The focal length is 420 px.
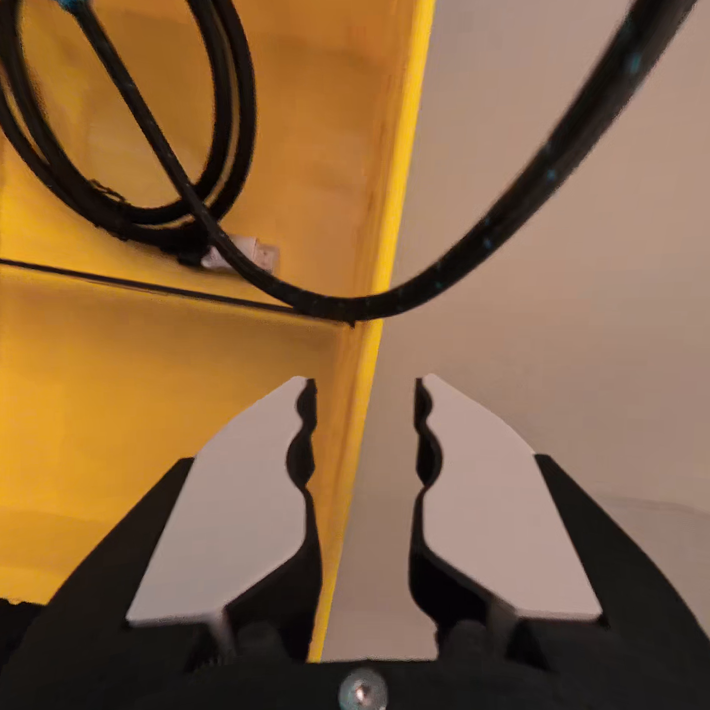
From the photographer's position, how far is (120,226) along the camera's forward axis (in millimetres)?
206

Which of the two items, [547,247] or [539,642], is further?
[547,247]

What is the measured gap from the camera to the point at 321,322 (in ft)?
0.733

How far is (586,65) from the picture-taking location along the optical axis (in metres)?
0.218

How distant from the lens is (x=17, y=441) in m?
0.227

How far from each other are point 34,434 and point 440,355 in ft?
0.730

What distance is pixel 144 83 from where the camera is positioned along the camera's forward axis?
0.735 feet

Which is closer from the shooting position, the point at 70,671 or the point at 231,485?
the point at 70,671

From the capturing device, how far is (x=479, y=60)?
0.221 m

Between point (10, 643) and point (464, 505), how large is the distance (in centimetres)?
28.5

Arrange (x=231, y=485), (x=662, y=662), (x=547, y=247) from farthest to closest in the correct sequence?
1. (x=547, y=247)
2. (x=231, y=485)
3. (x=662, y=662)

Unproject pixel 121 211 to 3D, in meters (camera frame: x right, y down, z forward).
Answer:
(-0.107, -0.064, 0.207)

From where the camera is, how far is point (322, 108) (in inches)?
8.70

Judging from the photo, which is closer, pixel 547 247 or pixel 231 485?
pixel 231 485

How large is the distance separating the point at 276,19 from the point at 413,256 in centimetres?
11.9

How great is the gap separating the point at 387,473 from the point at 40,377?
0.192 meters

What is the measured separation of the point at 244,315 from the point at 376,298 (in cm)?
12.4

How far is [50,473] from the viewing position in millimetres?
227

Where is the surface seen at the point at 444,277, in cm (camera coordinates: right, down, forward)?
(2.0, -1.6, 9.2)

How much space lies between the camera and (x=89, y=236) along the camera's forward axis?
0.225 metres

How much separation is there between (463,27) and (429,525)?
24.2 centimetres

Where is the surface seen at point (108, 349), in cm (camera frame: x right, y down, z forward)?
(-13.0, -0.1, 22.7)

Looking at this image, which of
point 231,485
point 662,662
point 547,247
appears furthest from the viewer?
point 547,247
